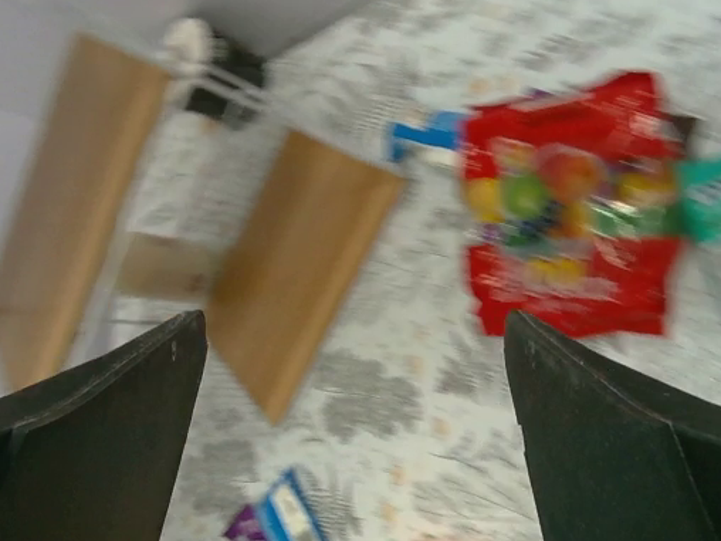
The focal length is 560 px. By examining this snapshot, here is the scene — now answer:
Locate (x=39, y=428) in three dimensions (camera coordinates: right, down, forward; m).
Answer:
(-0.042, 0.021, 0.073)

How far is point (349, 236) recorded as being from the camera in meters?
0.55

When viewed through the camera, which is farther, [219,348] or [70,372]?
[219,348]

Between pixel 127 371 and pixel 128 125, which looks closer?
pixel 127 371

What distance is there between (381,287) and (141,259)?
0.29 metres

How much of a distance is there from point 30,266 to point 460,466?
0.38 metres

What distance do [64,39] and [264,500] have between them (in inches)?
23.20

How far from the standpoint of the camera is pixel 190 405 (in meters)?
0.14

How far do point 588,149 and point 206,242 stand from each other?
0.51 metres

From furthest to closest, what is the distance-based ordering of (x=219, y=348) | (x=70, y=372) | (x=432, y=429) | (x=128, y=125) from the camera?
(x=219, y=348)
(x=432, y=429)
(x=128, y=125)
(x=70, y=372)

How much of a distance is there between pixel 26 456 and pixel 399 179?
46.5 cm

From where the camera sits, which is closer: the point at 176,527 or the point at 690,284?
the point at 690,284

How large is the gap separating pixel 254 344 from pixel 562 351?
21.04 inches

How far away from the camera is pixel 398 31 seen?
0.56 meters

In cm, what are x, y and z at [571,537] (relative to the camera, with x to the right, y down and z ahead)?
(3.9, 4.9, 10.3)

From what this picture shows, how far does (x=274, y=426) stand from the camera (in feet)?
1.91

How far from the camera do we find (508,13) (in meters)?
0.48

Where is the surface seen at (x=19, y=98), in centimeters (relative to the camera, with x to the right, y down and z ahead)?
(-49.5, -24.9, 79.0)

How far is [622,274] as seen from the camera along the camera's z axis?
35.0 centimetres

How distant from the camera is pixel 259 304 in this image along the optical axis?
62.4 cm

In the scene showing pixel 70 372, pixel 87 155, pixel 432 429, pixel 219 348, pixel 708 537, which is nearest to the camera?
pixel 708 537

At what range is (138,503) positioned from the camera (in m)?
0.10

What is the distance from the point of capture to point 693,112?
1.232 feet
